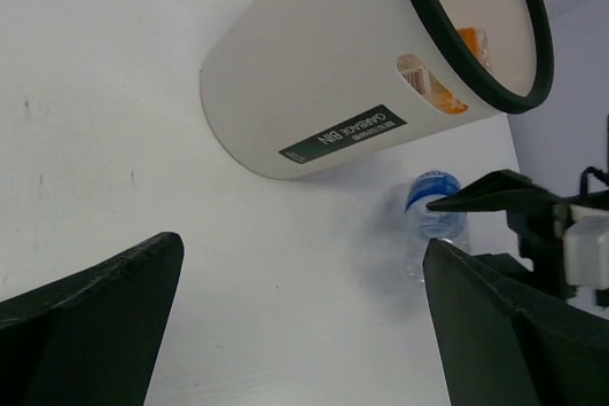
[request] In 3D, how far are the fingertips from the bottle at x=424, y=224? No need to be exact.
[reply] 326 mm.
